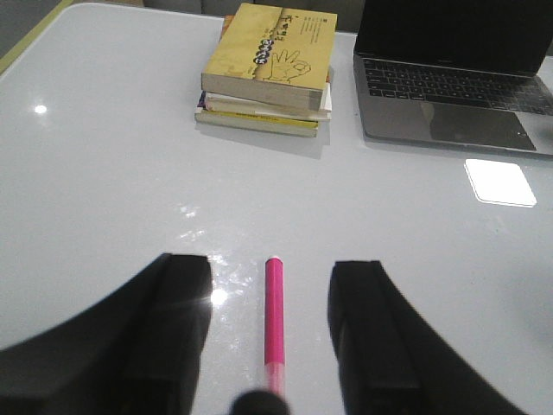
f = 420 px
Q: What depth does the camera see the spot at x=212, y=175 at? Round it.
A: approx. 0.47 meters
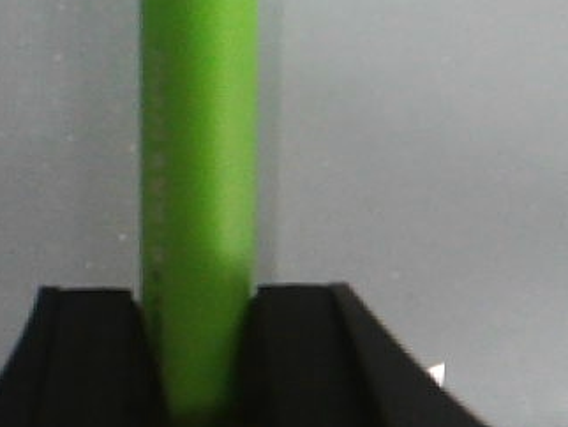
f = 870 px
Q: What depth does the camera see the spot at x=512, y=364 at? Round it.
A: approx. 0.15 meters
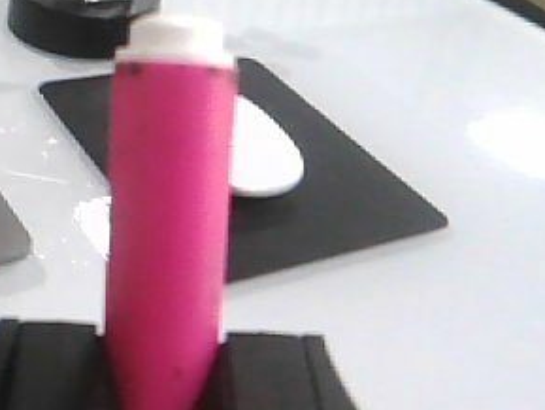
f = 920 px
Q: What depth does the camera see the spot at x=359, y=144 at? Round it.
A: approx. 0.58 meters
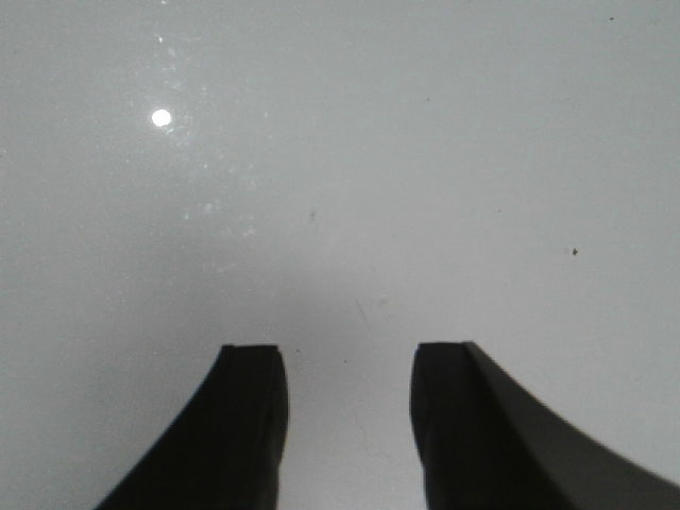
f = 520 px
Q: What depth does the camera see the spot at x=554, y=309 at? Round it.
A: approx. 0.29 meters
